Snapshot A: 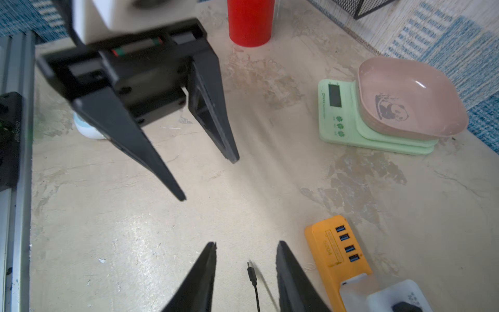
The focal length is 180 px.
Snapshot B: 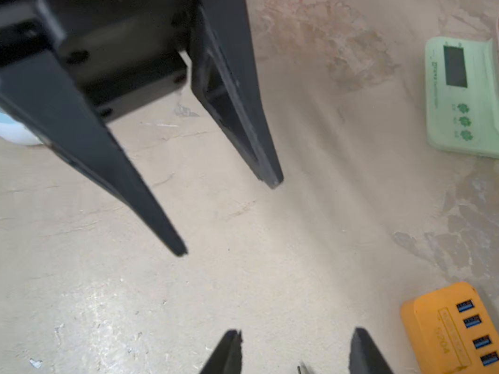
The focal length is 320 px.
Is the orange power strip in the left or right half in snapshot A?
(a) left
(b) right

(b) right

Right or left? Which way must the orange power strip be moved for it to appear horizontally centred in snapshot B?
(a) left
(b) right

(a) left

